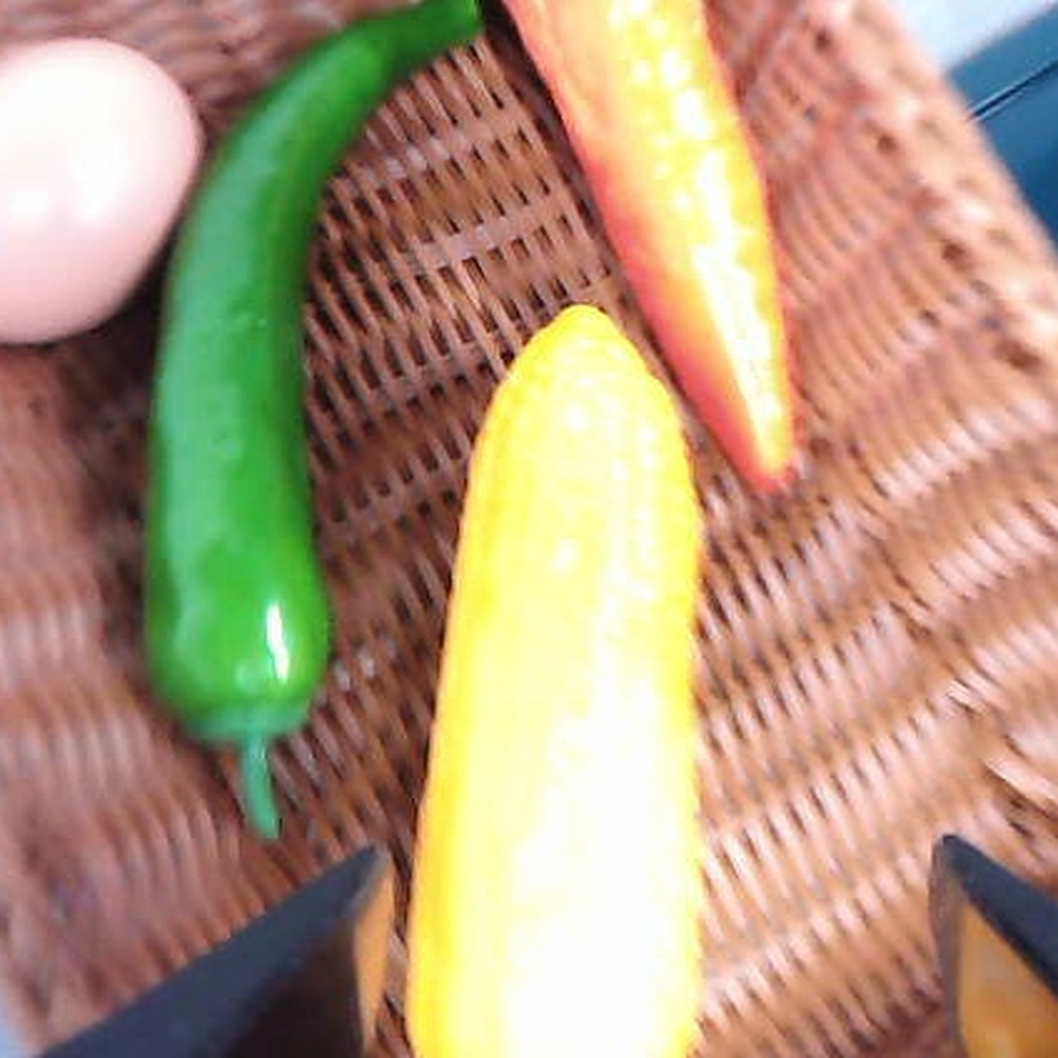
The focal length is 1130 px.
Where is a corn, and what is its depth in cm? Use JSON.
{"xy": [560, 752], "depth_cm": 17.9}
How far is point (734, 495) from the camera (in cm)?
23.5
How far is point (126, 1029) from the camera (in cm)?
8.4
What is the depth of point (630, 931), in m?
0.176
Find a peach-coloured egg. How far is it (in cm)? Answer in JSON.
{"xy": [46, 188], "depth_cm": 20.3}
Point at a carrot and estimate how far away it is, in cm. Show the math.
Pixel: (672, 203)
Edges: (616, 256), (764, 190)
Span in pixels = √((764 - 616)² + (256 - 190)²) = 162 px
True span ≈ 3.1 cm
Distance = focal length · true span / span in pixels = 1130 · 3.1 / 162 = 21.6 cm
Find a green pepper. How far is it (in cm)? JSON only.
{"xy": [225, 477], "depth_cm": 20.2}
